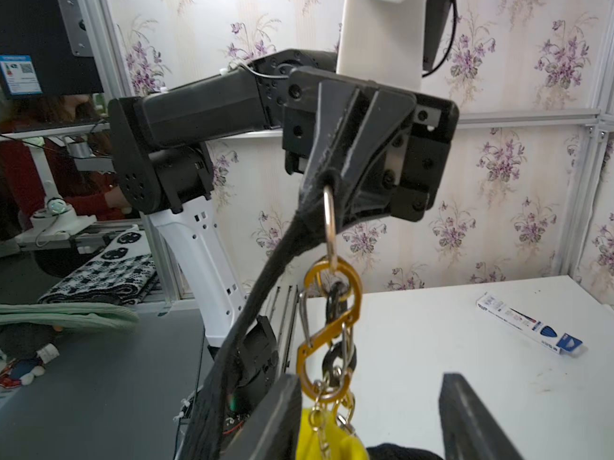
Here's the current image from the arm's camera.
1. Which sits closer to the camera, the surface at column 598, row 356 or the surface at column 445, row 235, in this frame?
surface at column 598, row 356
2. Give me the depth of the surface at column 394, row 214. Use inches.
7.3
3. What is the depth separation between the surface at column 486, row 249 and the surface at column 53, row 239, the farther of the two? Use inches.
17.2
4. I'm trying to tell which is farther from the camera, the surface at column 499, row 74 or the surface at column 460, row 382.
surface at column 499, row 74
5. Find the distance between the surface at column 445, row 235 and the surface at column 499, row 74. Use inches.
14.5
